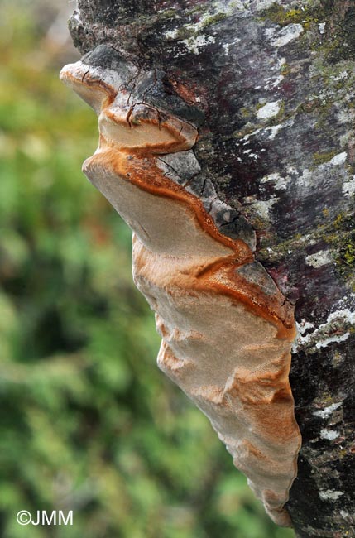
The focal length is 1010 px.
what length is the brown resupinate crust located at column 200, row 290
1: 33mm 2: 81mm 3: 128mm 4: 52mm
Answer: 3: 128mm
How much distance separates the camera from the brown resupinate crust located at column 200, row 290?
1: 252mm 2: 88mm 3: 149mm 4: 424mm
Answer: 1: 252mm
